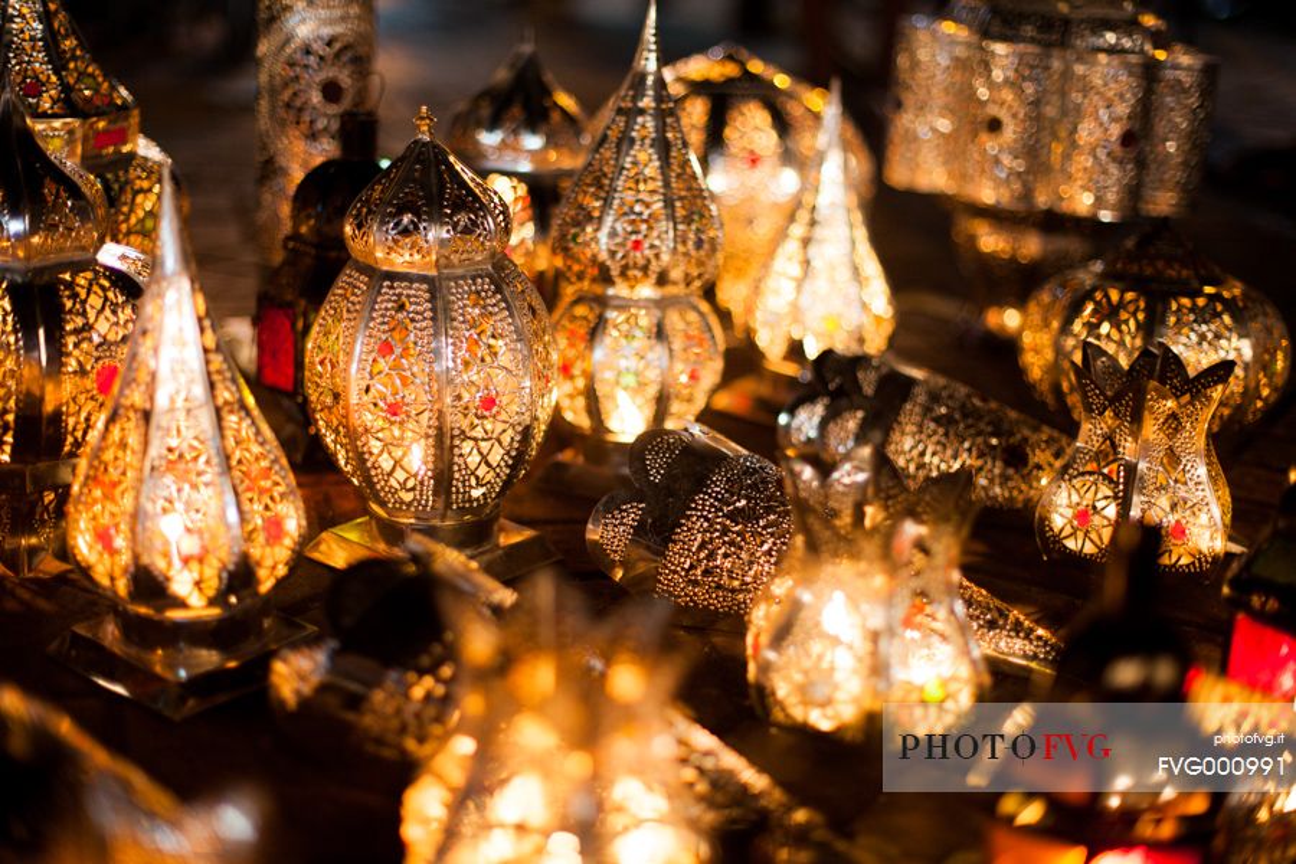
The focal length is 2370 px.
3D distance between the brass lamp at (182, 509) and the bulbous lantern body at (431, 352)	0.24 metres
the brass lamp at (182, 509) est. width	0.15 metres
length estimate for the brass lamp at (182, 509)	0.35 metres
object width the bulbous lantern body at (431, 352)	0.17 metres
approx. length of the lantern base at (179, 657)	0.17 metres
